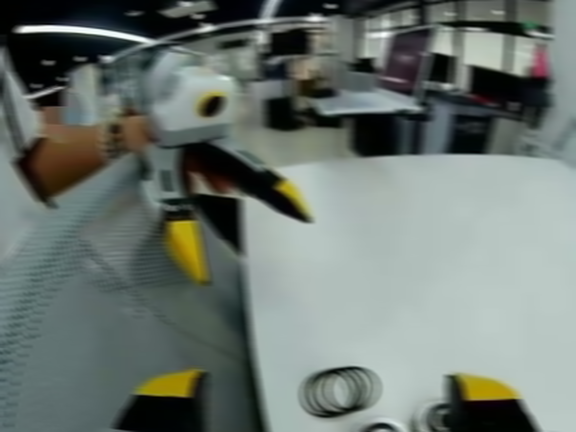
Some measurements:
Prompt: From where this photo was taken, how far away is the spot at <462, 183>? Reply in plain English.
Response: Relative to the camera, the spot at <462, 183> sits at a depth of 506 mm.

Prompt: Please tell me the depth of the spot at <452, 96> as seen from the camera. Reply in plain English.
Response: The distance between the lens and the spot at <452, 96> is 1776 mm.

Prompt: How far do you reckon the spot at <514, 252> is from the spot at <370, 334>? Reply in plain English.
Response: The direct distance between the spot at <514, 252> and the spot at <370, 334> works out to 274 mm.

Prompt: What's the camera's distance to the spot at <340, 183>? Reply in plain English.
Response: The picture puts the spot at <340, 183> at a depth of 518 mm.

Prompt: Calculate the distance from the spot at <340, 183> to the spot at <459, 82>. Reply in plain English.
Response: The vector from the spot at <340, 183> to the spot at <459, 82> has a length of 3640 mm.

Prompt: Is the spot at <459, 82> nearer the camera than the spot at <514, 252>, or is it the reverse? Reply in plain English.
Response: Weighing the spot at <459, 82> against the spot at <514, 252> for camera distance, the nearer is the spot at <514, 252>.

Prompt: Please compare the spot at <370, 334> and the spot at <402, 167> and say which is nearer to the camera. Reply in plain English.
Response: When the spot at <370, 334> and the spot at <402, 167> are compared by distance to the camera, the closer is the spot at <370, 334>.

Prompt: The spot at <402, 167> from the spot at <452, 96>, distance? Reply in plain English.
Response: The vector from the spot at <402, 167> to the spot at <452, 96> has a length of 1789 mm.

